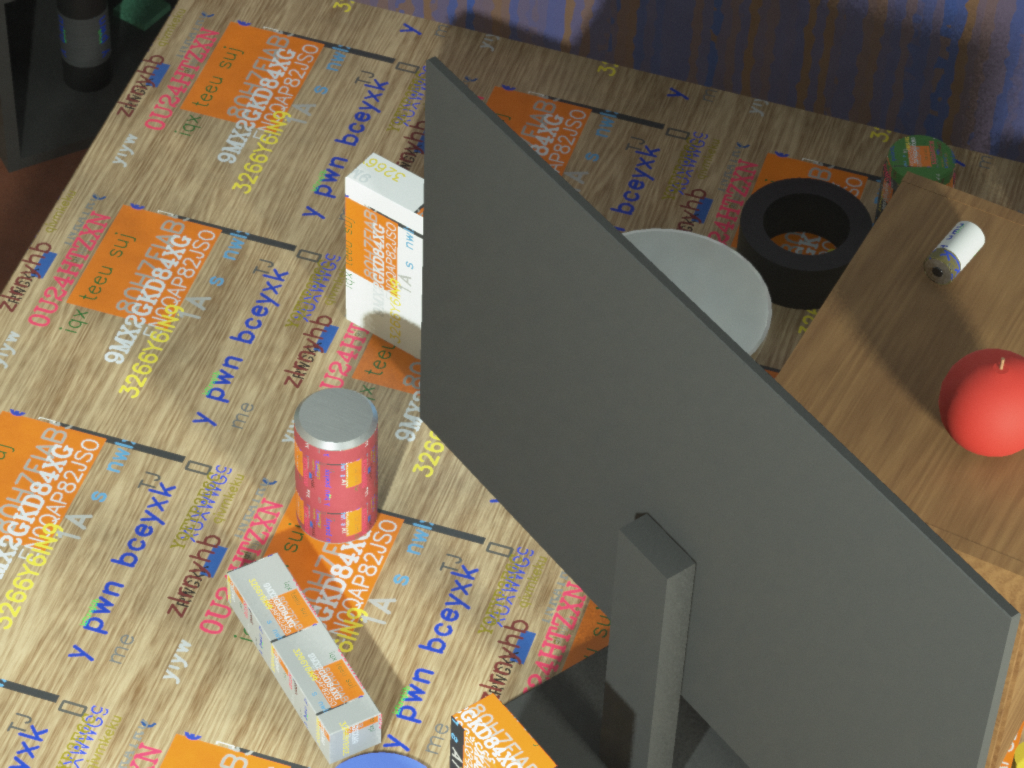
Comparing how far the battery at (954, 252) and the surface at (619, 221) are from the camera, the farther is the surface at (619, 221).
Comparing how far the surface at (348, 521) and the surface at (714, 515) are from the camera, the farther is the surface at (348, 521).
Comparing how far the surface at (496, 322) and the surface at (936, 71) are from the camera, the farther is the surface at (936, 71).
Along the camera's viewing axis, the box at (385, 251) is 2.70m out.
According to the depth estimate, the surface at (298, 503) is 2.61m from the camera.
